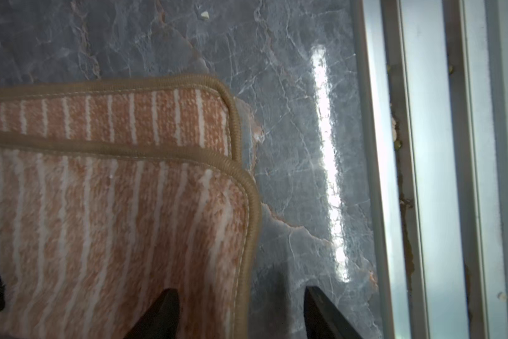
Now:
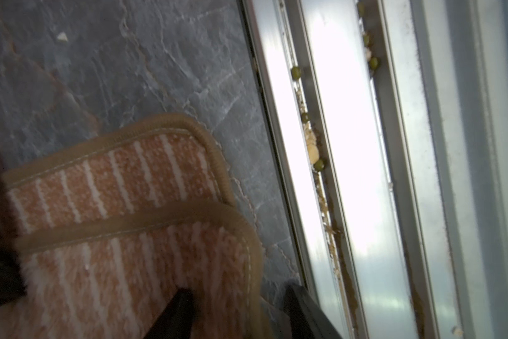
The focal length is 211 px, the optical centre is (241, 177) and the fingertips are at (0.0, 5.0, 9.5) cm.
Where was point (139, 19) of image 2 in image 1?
[271, 10]
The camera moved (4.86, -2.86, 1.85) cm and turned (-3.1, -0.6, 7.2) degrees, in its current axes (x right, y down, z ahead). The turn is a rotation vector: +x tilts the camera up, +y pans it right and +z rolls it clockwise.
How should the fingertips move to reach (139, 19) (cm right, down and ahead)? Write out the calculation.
Same point in image 1: (271, 10)
Lens distortion: small
With the camera's turn undone = (271, 10) rotated by (3.1, 0.6, -7.2) degrees = (252, -12)
Shift in x = 252 - 139 = 113 px
Pixels from centre = 252 - 241 = 11 px
Depth = (focal length * move right - pixels from centre * move ahead) / shift = (211 * 4.86 - 11 * 1.85) / 113 = (1025.46 - 20.35) / 113 = 1005.11 / 113 = 8.9 cm
Right of the camera ≈ -4.3 cm
Down from the camera ≈ -6.3 cm
From the fingertips = (right, down, depth) - fingertips = (-4.3, -6.3, 8.9) - (0.0, 5.0, 9.5) = (-4.3, -11.3, -0.6) cm
Is that point where the fingertips would close? no
